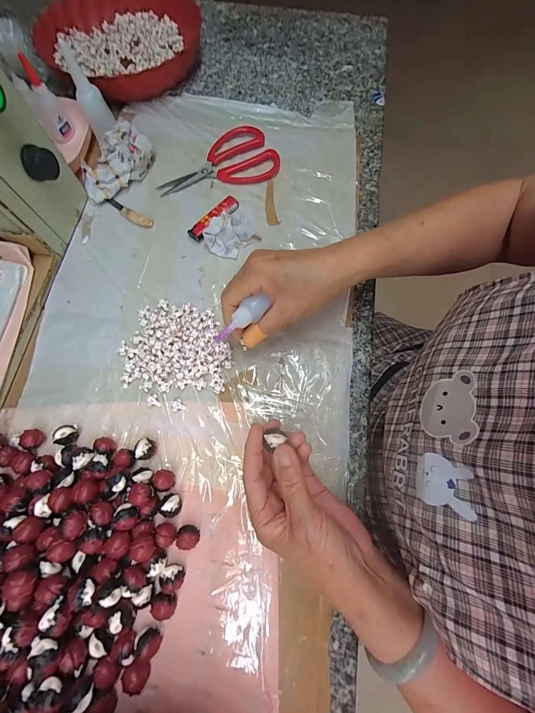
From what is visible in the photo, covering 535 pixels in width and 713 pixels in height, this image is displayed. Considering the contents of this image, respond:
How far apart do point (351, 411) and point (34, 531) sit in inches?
12.04

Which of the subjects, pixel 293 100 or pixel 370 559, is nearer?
pixel 370 559

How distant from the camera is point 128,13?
1.692 feet

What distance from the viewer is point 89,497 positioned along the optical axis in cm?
25.1

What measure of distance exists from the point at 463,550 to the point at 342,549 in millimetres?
74

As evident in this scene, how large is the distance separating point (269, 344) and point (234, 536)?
0.626 feet

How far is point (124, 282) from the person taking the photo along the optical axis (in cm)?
35.5

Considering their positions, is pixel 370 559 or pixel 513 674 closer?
pixel 513 674

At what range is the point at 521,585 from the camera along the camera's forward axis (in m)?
0.151

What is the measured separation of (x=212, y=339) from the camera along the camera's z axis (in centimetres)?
31.7

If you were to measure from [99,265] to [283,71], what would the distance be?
0.454m

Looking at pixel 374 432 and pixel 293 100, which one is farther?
pixel 293 100

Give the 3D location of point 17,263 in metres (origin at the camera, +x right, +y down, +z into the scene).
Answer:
(-0.282, -0.105, 0.330)

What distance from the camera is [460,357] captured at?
8.36 inches

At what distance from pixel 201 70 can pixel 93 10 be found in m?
0.215

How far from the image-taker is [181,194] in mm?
395

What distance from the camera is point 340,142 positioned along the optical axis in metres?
0.431

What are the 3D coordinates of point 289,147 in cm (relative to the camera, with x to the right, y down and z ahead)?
(3.1, -30.0, 41.9)

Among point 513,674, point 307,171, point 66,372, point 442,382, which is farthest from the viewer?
point 307,171

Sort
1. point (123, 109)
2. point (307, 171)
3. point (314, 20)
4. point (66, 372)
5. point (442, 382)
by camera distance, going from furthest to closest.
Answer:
point (314, 20) → point (123, 109) → point (307, 171) → point (66, 372) → point (442, 382)

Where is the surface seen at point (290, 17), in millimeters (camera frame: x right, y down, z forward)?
(42, -630, 543)

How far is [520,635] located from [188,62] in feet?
2.399

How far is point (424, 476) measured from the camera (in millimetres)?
198
